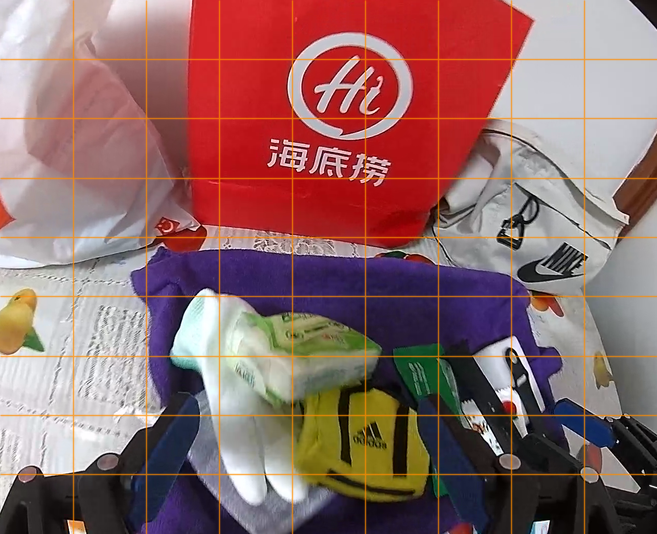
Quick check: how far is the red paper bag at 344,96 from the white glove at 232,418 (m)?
Around 0.214 metres, point to point.

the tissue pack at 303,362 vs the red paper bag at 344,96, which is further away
It's the red paper bag.

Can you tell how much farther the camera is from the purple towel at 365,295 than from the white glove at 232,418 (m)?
The gap is 0.124 metres.

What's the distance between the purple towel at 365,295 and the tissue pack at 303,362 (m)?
Straight line: 0.133 metres.

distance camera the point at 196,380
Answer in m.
I'd say 0.179 metres.

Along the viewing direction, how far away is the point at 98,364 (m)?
About 0.176 metres.

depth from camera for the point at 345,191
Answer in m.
Depth: 0.264 metres.

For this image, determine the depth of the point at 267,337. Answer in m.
Close to 0.149 metres.

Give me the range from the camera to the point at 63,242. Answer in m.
Its depth is about 0.179 metres.

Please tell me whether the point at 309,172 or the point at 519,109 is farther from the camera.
Farther: the point at 519,109

